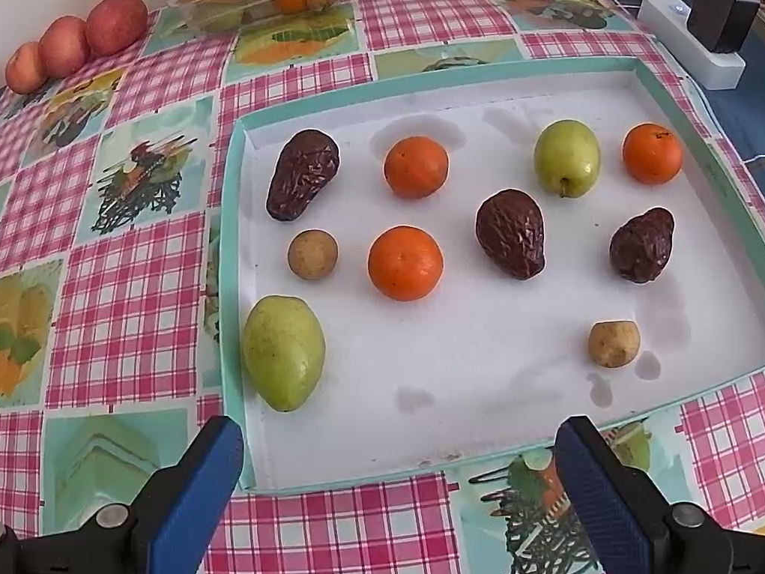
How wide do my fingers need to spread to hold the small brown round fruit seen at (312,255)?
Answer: The small brown round fruit seen at (312,255) is approximately 2.6 cm in width.
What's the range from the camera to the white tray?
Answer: The white tray appears at a camera distance of 21.8 cm.
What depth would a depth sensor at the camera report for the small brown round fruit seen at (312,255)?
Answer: From the look of it, the small brown round fruit seen at (312,255) is 23.0 cm from the camera.
